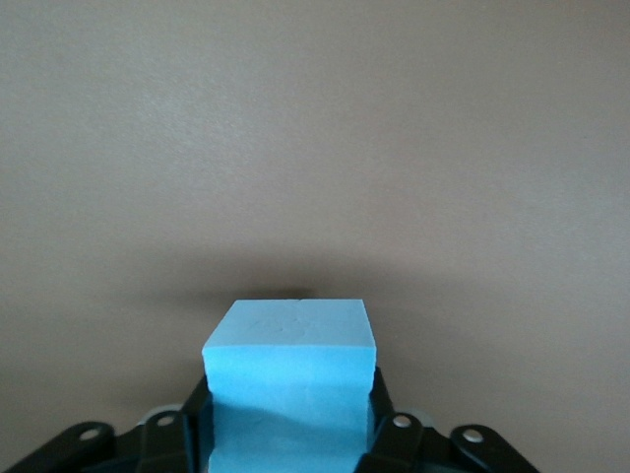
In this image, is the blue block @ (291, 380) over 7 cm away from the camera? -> yep
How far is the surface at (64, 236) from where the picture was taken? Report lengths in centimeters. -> The surface at (64, 236) sits about 17.7 cm away.
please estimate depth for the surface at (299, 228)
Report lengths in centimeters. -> It's roughly 19.2 cm from the lens.
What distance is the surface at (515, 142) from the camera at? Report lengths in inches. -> It's 7.7 in away.
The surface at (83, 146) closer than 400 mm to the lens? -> yep
